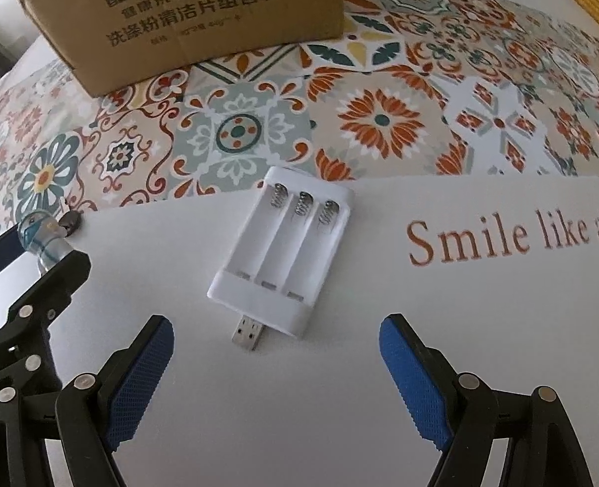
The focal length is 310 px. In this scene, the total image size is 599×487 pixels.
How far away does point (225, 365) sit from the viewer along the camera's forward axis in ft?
0.45

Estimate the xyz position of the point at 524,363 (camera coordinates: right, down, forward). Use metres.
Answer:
(0.121, 0.064, 0.122)

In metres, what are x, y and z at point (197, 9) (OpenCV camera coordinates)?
(-0.069, -0.166, 0.161)

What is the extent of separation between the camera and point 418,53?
7.81 inches

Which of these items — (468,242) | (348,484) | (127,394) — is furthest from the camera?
(468,242)

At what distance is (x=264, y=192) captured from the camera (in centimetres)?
15.4

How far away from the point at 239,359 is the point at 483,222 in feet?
0.48

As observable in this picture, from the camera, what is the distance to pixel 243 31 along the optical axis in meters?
0.19

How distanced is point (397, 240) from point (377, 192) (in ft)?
0.09

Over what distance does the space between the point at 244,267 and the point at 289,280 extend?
0.02 m

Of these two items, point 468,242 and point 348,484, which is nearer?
point 348,484

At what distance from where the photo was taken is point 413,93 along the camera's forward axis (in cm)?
18.3

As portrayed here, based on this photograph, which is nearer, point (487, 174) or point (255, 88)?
point (487, 174)

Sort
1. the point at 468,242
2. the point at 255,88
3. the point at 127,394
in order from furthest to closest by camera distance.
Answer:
the point at 255,88, the point at 468,242, the point at 127,394

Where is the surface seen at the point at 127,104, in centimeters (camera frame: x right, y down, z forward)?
(-14.2, -11.7, 20.7)

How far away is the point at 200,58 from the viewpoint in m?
0.21

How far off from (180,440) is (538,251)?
0.22 metres

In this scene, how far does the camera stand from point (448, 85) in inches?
7.26

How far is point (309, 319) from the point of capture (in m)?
0.14

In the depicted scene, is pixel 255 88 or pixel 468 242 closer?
pixel 468 242

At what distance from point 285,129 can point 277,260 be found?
0.09 m

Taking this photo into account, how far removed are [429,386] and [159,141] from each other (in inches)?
8.13

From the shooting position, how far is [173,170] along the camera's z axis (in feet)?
0.58
